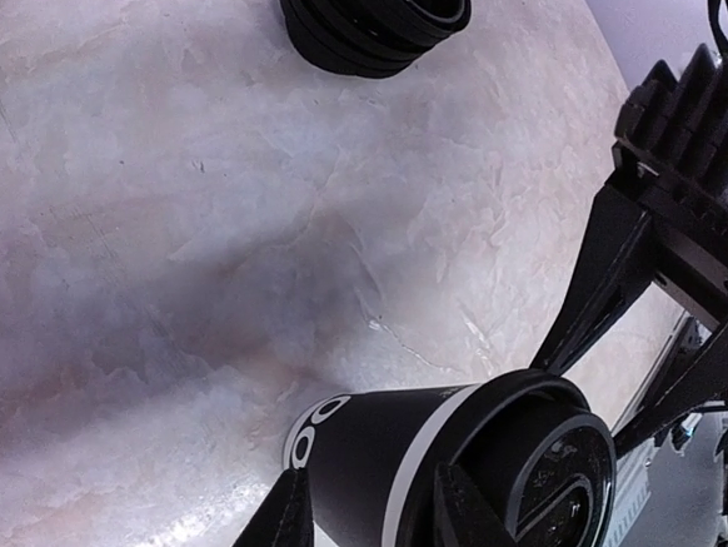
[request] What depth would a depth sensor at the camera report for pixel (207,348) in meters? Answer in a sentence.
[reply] The depth is 0.179 meters.
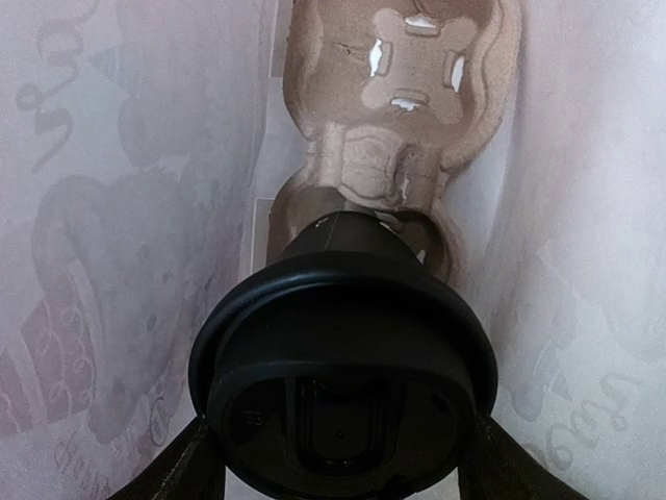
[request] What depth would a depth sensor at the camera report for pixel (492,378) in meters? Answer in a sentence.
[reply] The depth is 0.083 meters.
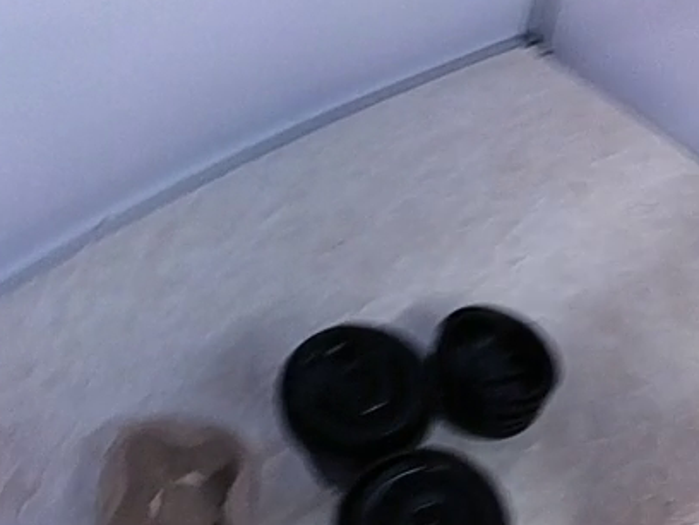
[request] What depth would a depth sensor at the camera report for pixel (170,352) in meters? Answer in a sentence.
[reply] The depth is 0.472 meters.
